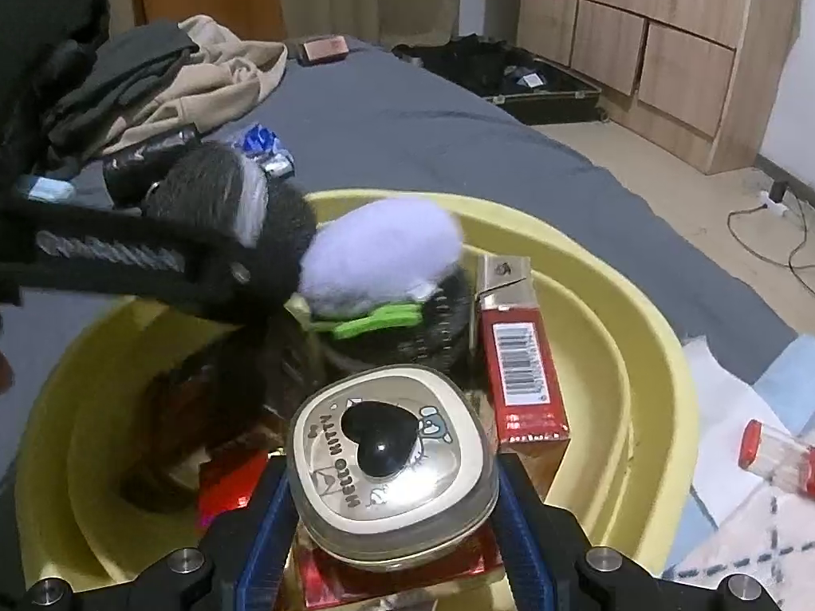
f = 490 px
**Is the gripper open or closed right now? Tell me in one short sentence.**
The gripper is open, with its two jaws apart on either side of the small container.

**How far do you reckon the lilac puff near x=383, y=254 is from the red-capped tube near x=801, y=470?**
209 mm or so.

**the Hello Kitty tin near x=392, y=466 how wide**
About 43 mm.

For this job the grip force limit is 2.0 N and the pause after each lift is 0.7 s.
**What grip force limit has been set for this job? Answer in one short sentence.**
The grip force limit is 2.0 N.

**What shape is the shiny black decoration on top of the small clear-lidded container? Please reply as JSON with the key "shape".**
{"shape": "heart"}

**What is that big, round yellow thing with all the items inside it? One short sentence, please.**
It is a yellow basin.

